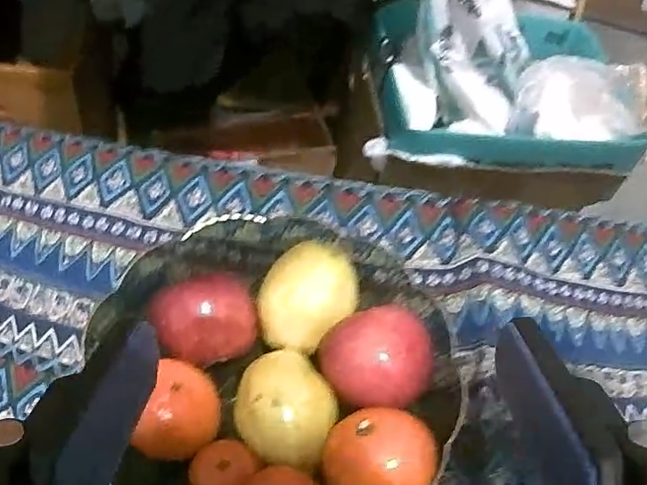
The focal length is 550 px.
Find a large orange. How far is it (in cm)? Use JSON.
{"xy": [181, 417], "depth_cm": 29.0}
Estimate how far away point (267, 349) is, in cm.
35.4
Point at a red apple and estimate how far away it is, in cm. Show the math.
Pixel: (373, 357)
Opposite edges: (317, 355), (431, 355)
Span in pixels = 431 - 317 = 114 px
True span ≈ 7.0 cm
Depth = focal length × true span / span in pixels = 550 × 7.0 / 114 = 33.8 cm
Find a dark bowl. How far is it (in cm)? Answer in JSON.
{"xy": [235, 245], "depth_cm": 39.3}
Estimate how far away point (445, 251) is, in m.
0.441
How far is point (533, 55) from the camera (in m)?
0.792
